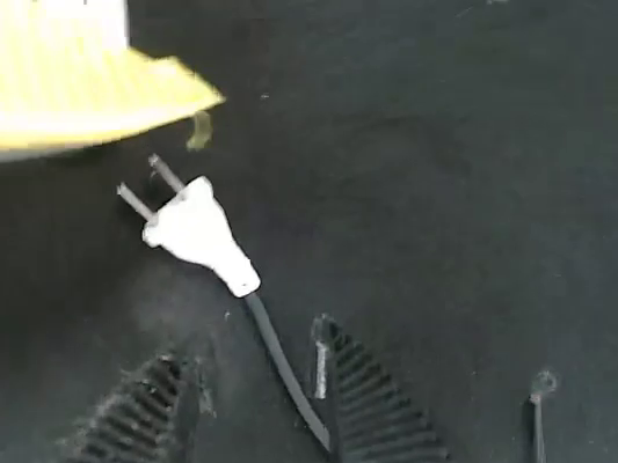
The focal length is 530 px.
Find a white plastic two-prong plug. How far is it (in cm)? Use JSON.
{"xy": [190, 226], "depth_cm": 16.6}
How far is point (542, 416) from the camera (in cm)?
20.6
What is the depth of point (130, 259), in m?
0.167
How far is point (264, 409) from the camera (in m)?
0.185
